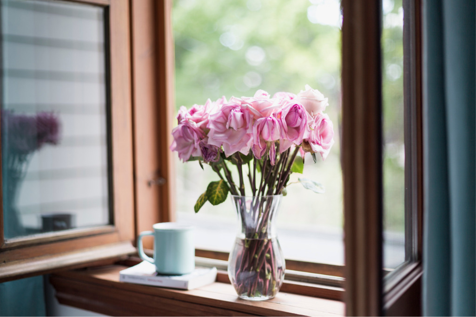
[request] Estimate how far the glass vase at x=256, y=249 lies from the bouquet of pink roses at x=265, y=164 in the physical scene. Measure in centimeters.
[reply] 15.8
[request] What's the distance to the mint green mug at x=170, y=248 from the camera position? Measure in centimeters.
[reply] 119.2
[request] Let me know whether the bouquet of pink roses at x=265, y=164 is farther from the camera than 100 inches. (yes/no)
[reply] No
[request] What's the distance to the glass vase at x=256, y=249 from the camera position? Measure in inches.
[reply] 43.2
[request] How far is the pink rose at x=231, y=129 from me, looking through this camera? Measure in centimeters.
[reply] 104.2
